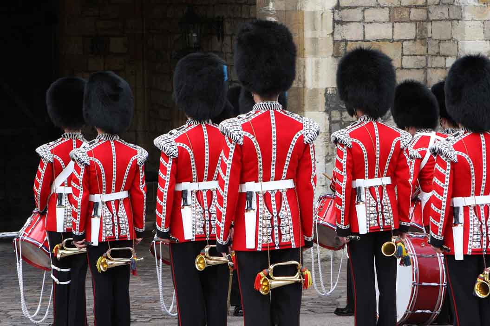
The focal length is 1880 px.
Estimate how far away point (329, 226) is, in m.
11.266
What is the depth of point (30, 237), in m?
11.328
